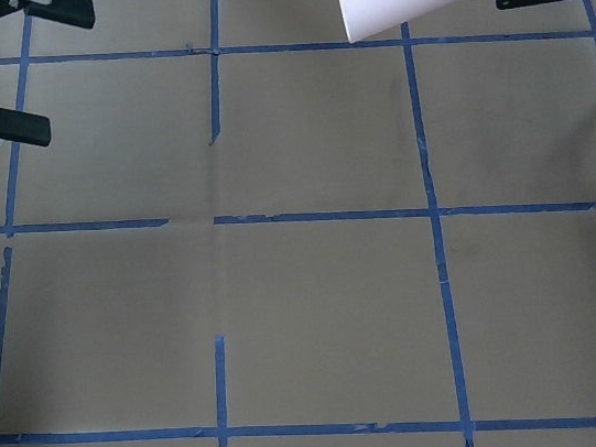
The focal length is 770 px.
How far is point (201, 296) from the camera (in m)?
0.849
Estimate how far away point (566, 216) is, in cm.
86.2
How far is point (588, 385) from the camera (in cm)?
78.5
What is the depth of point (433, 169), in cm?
89.9
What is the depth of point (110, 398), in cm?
80.5
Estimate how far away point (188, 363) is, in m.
0.817
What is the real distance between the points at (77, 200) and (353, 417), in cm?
39.4
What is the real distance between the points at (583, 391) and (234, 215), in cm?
40.9
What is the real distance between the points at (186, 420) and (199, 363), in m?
0.060
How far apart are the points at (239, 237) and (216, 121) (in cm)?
15.9
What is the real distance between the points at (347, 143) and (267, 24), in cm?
20.1
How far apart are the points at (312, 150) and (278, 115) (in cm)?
6.5
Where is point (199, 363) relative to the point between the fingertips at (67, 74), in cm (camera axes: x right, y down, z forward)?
7.7, 23.1, 36.5
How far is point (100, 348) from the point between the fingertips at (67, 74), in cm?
44.0
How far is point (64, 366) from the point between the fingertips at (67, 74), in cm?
45.0
